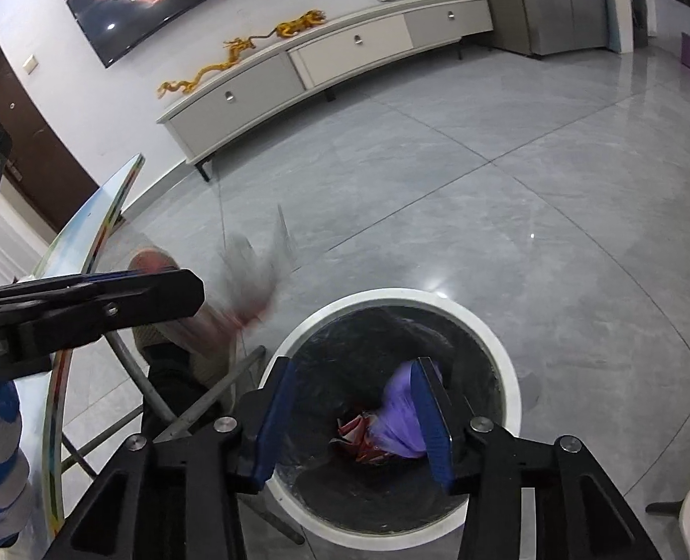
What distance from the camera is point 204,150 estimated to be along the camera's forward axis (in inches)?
48.44

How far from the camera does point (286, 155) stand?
45.91 inches

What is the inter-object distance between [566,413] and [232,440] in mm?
513

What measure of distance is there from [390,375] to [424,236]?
1.276 ft

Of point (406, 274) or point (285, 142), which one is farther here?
point (285, 142)

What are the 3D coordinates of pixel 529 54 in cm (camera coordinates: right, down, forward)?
(100.1, -125.4, 114.0)

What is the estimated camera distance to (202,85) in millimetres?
1079

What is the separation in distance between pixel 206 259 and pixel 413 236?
0.665 m

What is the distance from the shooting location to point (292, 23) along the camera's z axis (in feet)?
3.531

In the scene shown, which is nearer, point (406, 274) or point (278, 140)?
point (406, 274)

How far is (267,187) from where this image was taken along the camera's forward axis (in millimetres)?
1061

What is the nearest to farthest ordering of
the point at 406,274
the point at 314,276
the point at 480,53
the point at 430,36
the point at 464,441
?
the point at 464,441
the point at 406,274
the point at 314,276
the point at 430,36
the point at 480,53

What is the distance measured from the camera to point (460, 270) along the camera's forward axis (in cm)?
59.6

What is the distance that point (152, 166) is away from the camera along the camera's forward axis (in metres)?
1.414

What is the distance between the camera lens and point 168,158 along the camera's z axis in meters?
1.425

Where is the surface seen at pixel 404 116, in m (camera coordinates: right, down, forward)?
(0.222, -0.628, 1.053)

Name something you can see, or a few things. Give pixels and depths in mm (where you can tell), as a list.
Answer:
- red wrapper (353, 433): 369 mm
- purple wrapper (398, 420)
- shoe (154, 337)
- white TV cabinet (326, 64): 1163 mm

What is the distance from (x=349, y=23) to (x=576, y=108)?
1.022 meters
